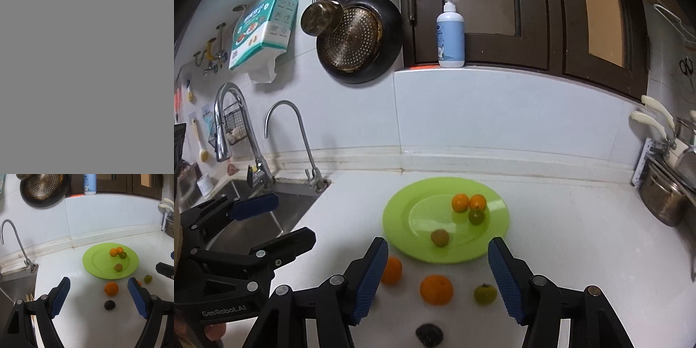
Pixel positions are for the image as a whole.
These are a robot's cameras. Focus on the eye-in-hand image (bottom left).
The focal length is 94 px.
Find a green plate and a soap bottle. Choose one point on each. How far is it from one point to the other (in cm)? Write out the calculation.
Green plate: pixel (98, 271), depth ≈ 31.4 cm
Soap bottle: pixel (90, 182), depth ≈ 33.2 cm
Gap in the image plane ≈ 38.1 cm
Depth gap = 33.2 - 31.4 = 1.8 cm
Total distance = √(gap in the image plane² + depth gap²) = √(38.1² + 1.8²) = 38.1 cm
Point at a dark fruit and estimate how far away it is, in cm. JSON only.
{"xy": [109, 304], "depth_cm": 20.4}
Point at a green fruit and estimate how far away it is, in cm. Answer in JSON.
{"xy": [123, 255], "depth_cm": 36.4}
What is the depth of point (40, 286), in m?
0.271
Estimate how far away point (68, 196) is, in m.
0.373
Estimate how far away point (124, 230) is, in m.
0.525
